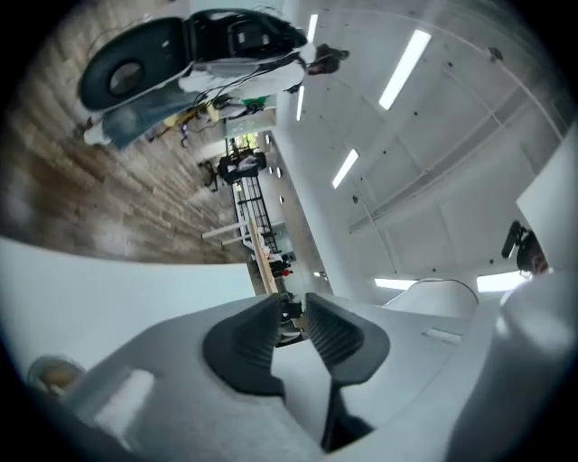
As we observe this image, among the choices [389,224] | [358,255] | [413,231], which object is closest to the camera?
[413,231]

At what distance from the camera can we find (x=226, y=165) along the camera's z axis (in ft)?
6.739

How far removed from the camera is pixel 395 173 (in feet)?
6.927

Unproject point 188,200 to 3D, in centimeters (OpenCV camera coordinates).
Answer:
(-125.1, -34.1, 142.8)

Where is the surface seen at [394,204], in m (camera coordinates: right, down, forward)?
(1.939, -0.451, 2.166)

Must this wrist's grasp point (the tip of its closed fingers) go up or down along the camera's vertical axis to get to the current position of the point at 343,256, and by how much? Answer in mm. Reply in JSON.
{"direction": "down", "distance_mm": 813}

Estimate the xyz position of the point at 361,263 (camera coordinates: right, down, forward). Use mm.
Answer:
(2137, 1066, 3740)

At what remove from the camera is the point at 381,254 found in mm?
2897

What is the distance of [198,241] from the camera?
1456mm

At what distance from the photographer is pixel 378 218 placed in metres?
2.683

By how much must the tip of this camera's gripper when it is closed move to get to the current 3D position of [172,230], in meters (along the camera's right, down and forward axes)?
(-1.085, -0.034, 0.915)

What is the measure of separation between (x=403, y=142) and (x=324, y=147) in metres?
3.000

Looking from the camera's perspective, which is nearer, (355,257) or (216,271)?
(216,271)

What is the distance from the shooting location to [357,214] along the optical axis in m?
3.591

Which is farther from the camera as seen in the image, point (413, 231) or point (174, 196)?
point (413, 231)

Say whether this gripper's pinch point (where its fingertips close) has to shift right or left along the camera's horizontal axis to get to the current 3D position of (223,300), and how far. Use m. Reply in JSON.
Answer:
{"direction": "left", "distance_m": 0.189}

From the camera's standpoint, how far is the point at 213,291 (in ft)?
0.956

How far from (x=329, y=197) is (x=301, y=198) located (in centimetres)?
101.7

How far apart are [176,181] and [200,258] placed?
2.986ft

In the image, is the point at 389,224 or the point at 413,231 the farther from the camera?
the point at 389,224

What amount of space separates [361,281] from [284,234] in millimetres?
3242

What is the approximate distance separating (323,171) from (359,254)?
3.077 meters

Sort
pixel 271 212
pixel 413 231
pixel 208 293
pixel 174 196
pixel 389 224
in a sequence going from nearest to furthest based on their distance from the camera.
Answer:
pixel 208 293
pixel 174 196
pixel 413 231
pixel 389 224
pixel 271 212

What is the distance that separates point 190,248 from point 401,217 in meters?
3.285

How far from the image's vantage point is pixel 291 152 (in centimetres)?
458.2

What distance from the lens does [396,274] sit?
97.60 inches

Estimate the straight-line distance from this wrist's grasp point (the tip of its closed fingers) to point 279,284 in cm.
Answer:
578.7
